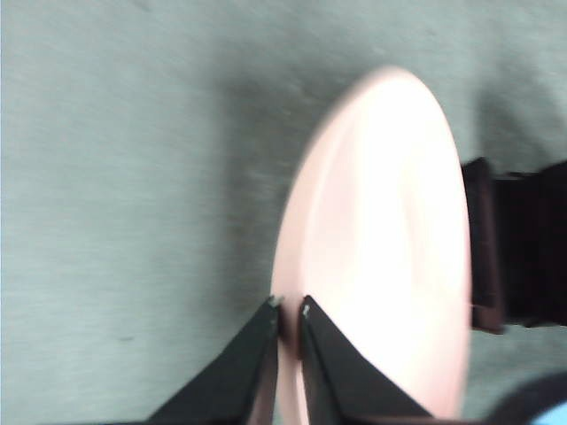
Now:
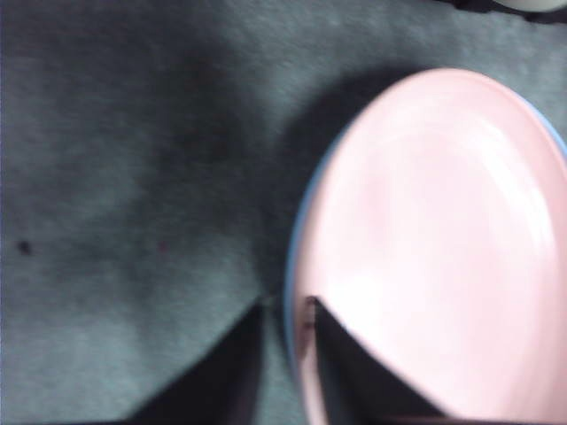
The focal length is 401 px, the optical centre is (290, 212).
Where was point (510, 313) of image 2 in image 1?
out of view
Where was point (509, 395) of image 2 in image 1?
out of view
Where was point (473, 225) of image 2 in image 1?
out of view
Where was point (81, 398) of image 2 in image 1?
out of view
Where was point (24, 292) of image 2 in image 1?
out of view
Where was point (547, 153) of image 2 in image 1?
out of view
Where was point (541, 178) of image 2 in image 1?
out of view
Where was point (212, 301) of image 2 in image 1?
out of view
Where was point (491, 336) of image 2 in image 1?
out of view
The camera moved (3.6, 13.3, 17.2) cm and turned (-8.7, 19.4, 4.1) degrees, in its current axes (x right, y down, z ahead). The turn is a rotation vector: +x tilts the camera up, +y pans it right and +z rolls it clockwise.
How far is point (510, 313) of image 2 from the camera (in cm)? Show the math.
Same point in image 1: out of view, so can't triangulate
Depth by eye ~ 21.8 cm
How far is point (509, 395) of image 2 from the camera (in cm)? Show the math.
Same point in image 1: out of view, so can't triangulate
Depth by eye ~ 20.7 cm
